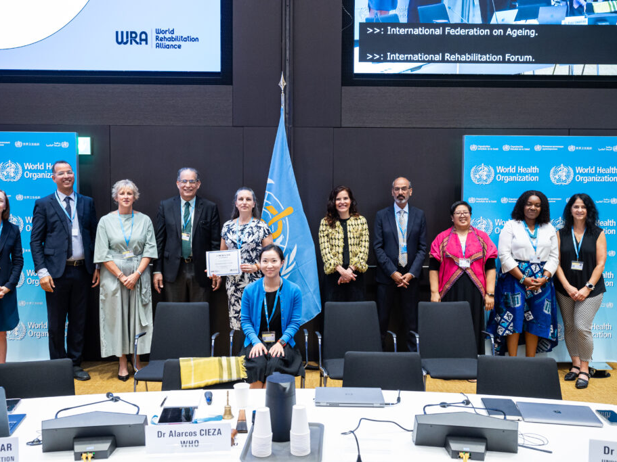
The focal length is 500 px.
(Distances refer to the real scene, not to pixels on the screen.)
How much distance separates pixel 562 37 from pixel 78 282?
5447mm

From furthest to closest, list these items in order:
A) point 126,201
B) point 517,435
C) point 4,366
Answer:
point 126,201 → point 4,366 → point 517,435

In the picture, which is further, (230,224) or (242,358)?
(230,224)

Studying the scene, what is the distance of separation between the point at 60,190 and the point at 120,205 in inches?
23.0

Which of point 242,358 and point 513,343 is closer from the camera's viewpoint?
point 242,358

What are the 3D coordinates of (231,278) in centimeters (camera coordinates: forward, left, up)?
(457, 71, -44)

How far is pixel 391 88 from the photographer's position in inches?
205

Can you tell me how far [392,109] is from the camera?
523 centimetres

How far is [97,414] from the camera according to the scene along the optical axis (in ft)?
6.74

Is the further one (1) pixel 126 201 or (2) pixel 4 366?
(1) pixel 126 201

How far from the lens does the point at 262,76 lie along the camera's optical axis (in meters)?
5.14

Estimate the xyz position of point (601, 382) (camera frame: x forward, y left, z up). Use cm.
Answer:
(478, -279, -144)

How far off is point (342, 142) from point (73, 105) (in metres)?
2.79

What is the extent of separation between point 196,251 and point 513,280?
120 inches

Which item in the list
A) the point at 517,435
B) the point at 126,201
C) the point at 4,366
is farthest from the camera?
the point at 126,201

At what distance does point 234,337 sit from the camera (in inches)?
197

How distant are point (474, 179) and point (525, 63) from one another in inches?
55.4

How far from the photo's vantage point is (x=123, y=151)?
511cm

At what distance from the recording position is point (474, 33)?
521 centimetres

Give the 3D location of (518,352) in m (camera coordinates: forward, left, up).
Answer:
(5.05, -2.12, -1.23)

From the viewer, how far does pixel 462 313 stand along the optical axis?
13.0 ft

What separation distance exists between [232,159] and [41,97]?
2044 millimetres

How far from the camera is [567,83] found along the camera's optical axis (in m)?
5.27
